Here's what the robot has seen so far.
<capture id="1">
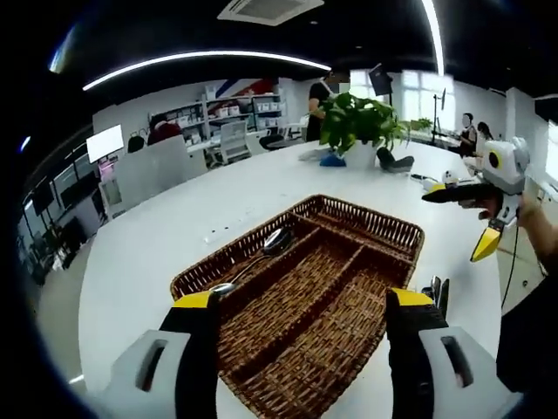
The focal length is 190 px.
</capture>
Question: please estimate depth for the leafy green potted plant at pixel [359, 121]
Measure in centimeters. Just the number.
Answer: 54.8

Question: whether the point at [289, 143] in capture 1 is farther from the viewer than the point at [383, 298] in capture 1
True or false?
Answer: true

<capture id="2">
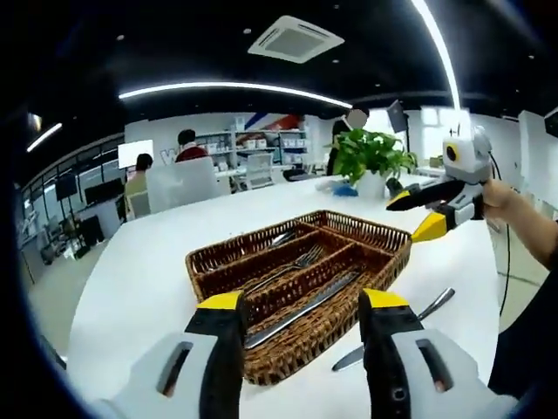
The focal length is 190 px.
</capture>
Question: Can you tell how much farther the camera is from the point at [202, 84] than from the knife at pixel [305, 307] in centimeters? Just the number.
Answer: 222.6

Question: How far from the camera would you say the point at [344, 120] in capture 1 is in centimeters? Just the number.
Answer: 57.4

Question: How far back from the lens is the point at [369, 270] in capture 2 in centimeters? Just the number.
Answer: 28.8

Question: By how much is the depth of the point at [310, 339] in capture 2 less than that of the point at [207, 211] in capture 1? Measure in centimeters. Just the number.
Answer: 35.7

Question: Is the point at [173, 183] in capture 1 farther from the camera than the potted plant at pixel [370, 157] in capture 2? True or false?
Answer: true

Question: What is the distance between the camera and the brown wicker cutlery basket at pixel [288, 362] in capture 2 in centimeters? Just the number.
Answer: 12.5

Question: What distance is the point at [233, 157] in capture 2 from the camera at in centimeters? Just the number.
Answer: 418.5

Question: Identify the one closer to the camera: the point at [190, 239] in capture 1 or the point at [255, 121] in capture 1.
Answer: point at [190, 239] in capture 1

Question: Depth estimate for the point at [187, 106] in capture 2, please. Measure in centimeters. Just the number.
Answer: 330.6

